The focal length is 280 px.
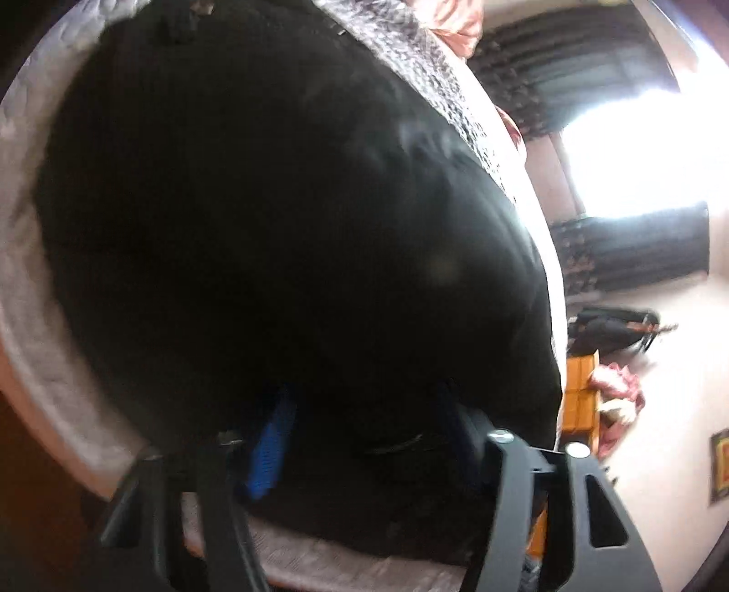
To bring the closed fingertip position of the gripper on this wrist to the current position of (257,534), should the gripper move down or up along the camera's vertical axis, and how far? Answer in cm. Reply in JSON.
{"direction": "down", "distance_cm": 8.3}

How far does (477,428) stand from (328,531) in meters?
0.126

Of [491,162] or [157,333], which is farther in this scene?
[491,162]

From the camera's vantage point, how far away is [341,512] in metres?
0.145

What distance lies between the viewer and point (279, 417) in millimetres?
92

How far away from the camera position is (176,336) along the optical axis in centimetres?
9.7

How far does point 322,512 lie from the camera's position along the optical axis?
0.136 metres

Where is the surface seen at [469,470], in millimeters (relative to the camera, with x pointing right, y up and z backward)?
(33, -48, -73)

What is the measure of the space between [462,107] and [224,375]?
593 mm

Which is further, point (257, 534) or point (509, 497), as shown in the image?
point (257, 534)

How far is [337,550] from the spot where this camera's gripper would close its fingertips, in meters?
0.122

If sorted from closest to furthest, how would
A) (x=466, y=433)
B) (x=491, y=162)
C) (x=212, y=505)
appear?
1. (x=212, y=505)
2. (x=466, y=433)
3. (x=491, y=162)

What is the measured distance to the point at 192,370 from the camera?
3.96 inches

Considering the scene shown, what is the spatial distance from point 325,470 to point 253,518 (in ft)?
0.166

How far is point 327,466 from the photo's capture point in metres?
0.142

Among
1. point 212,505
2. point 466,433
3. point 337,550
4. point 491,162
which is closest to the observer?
point 212,505

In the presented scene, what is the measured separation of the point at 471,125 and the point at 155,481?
62.1cm

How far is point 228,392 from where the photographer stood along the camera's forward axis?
11.0 cm

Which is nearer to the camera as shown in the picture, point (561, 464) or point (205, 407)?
point (561, 464)

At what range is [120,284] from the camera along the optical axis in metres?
0.080

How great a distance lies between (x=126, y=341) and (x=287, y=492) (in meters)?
0.107

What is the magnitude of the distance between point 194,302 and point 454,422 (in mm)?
112

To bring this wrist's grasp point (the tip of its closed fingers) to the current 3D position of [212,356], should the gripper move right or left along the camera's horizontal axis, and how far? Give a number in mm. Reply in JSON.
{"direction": "left", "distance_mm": 64}

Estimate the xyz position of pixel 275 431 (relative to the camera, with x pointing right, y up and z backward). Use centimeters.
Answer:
(-2.9, -4.0, -8.6)

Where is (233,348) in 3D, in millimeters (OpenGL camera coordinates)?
(-57, -15, -114)

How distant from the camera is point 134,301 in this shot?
0.085 meters

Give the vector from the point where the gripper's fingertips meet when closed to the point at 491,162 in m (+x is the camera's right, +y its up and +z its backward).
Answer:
(0.260, 0.337, -0.335)
